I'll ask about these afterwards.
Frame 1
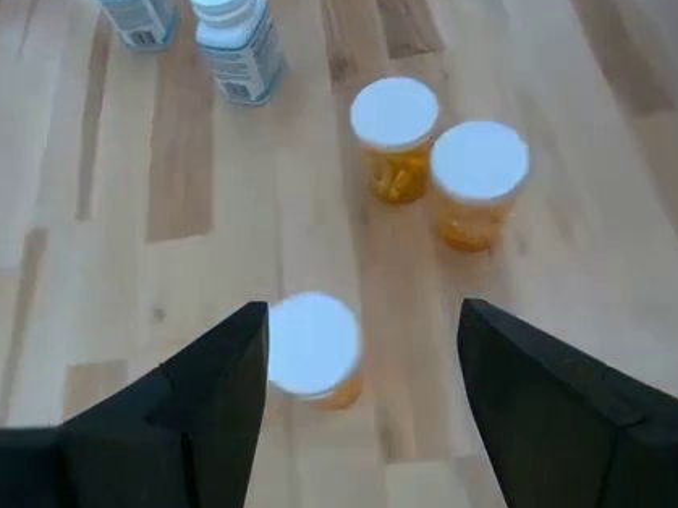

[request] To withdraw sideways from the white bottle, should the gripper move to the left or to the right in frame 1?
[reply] right
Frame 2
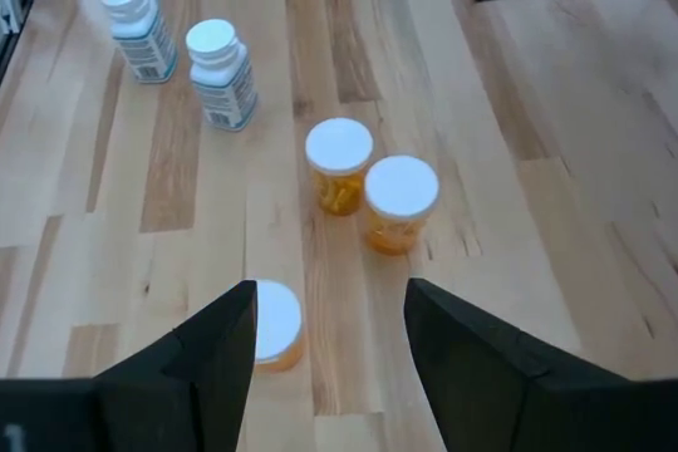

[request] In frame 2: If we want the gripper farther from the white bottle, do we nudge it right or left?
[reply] right
